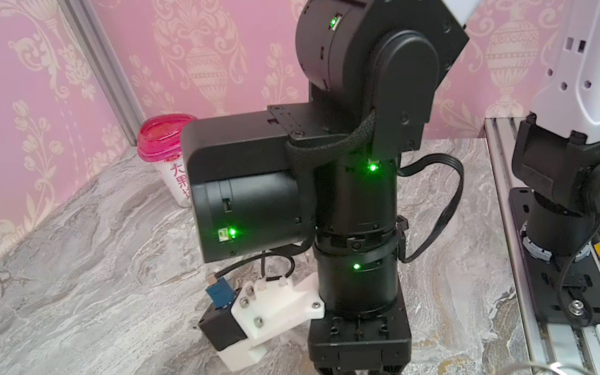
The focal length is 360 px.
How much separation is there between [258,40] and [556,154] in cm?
54.3

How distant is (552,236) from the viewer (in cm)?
33.4

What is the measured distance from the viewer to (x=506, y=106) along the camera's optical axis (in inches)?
24.07

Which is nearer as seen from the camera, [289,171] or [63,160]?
[289,171]

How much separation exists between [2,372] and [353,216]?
0.437m

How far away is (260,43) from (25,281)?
489 mm

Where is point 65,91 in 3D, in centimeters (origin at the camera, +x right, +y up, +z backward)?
(-40.8, 15.6, -74.7)

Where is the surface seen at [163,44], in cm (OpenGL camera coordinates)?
(-24.6, 24.7, -76.1)

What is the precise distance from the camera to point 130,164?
76.6 centimetres

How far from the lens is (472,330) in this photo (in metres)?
0.320

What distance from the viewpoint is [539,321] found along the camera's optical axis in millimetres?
311

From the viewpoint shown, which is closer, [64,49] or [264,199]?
[264,199]

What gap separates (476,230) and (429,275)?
93mm

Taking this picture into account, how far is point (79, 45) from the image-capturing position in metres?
0.775

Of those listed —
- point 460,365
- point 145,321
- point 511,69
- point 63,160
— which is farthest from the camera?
point 63,160

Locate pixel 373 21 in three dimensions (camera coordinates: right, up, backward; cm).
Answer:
(3.3, 6.7, -16.2)

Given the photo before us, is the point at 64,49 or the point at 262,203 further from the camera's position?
the point at 64,49

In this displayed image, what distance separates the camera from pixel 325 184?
8.05 inches

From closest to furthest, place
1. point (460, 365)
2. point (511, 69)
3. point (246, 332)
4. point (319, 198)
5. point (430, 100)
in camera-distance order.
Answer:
point (430, 100), point (319, 198), point (246, 332), point (460, 365), point (511, 69)

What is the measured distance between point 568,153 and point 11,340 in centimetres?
60.9

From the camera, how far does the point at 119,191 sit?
690mm

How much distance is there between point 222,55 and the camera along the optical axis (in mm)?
737

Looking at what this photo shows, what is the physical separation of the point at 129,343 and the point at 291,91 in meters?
0.485
